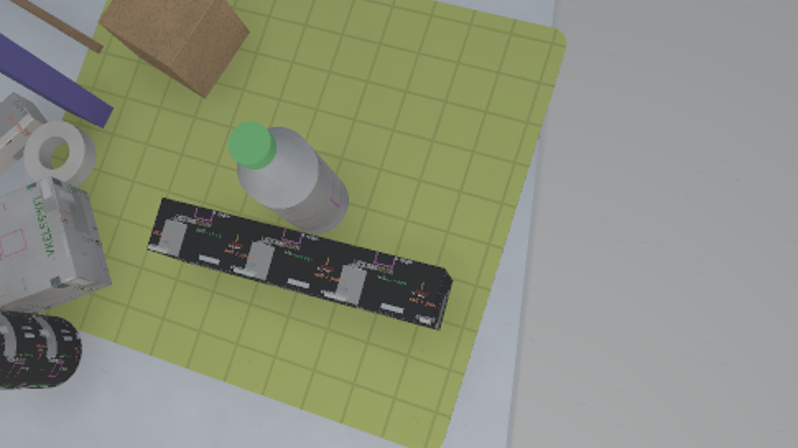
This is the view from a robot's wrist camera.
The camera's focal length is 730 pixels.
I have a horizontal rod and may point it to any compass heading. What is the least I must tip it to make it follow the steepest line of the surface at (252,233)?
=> 0 deg
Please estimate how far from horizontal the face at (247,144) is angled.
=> 0 deg
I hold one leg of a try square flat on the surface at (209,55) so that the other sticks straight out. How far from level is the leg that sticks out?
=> 0 deg
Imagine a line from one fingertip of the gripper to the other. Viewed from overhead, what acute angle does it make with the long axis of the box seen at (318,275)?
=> 16 deg
